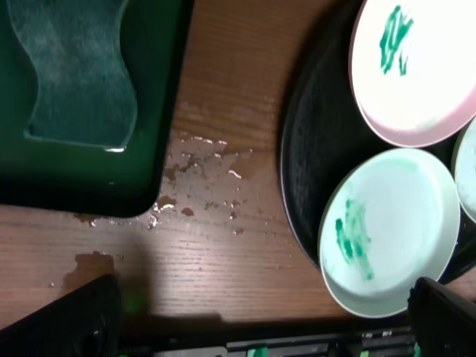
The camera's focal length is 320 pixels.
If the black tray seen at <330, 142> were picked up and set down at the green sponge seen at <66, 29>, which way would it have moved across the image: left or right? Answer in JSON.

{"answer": "left"}

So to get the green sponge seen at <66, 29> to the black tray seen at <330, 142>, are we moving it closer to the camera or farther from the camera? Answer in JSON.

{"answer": "farther"}

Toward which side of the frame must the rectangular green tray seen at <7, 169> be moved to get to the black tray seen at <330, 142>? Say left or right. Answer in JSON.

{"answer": "right"}

